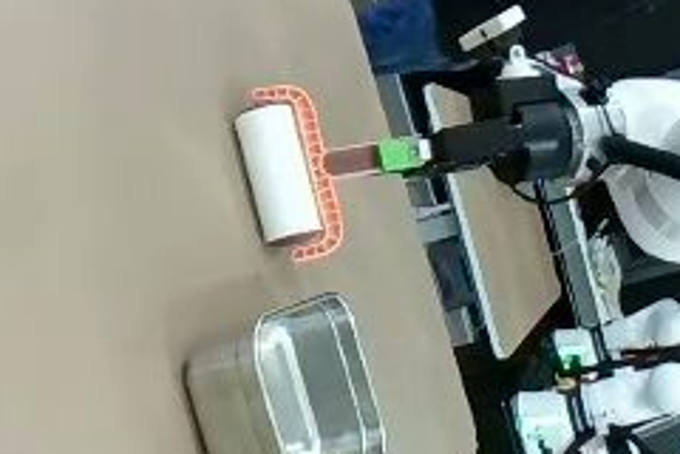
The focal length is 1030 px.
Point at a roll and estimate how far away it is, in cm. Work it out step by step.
Location: (270, 134)
Edge pixels: (260, 105), (296, 242)
Apparent span = sqrt((296 - 260)^2 + (242 - 105)^2) = 142 px
True span ≈ 10.6 cm
Distance = focal length * true span / apparent span = 1030 * 10.6 / 142 = 76.9 cm
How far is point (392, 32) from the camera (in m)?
2.183
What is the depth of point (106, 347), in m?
0.535
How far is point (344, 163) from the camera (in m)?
0.844
